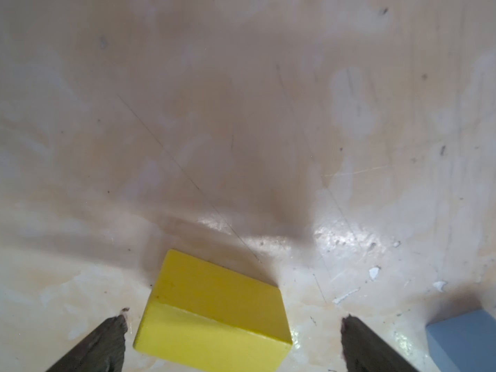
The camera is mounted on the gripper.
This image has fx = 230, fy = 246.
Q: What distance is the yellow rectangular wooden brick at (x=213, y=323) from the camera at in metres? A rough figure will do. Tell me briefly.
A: Depth: 0.09 m.
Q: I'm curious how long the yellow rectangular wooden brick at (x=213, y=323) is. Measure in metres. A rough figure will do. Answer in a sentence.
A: I make the yellow rectangular wooden brick at (x=213, y=323) about 0.06 m.
